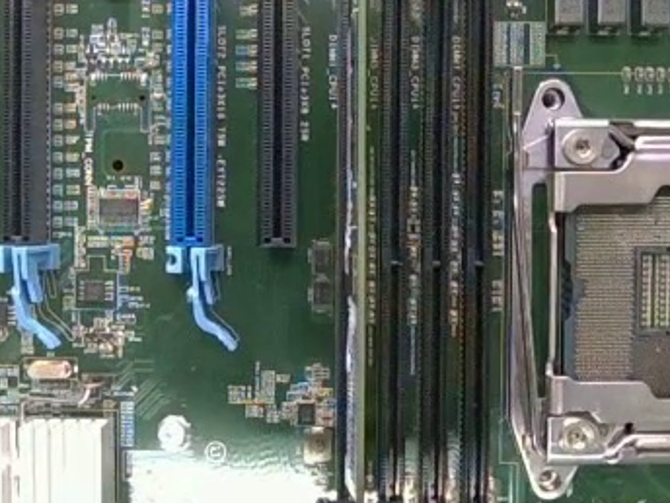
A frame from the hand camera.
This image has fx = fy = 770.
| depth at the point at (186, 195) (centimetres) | 18.2 |
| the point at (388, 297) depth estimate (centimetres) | 18.9 |
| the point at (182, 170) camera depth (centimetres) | 18.1 |
